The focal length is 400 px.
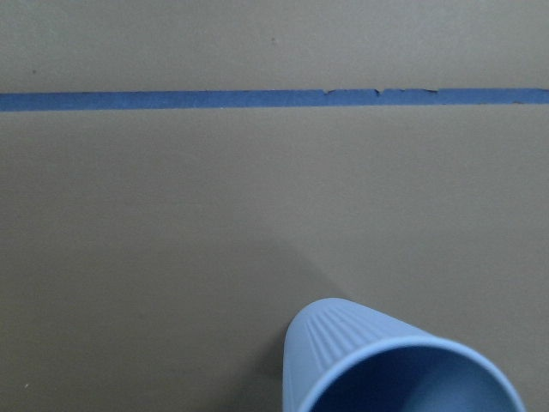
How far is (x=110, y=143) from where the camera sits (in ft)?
0.72

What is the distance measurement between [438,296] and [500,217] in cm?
6.1

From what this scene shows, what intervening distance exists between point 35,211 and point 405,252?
210mm

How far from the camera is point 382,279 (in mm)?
235

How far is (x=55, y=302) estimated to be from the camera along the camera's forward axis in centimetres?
21.8

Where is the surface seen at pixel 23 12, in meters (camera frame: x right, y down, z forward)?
(-0.137, -0.106, 0.215)

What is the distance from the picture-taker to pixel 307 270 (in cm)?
23.1

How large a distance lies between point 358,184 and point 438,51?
93 millimetres

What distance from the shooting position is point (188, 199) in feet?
0.74

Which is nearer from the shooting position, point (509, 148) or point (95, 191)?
point (95, 191)

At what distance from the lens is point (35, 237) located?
217 mm

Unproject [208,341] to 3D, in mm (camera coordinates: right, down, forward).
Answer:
(-37, 75, 226)

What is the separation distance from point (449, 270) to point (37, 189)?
239 mm

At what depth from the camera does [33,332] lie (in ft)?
0.71

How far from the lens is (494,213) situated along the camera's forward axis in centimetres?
24.1

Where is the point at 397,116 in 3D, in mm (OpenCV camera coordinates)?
(72, -54, 235)

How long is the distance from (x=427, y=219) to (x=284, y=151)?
9.4 cm

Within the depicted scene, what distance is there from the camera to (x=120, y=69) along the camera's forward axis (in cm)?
22.0

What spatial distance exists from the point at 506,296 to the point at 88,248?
24.7 cm
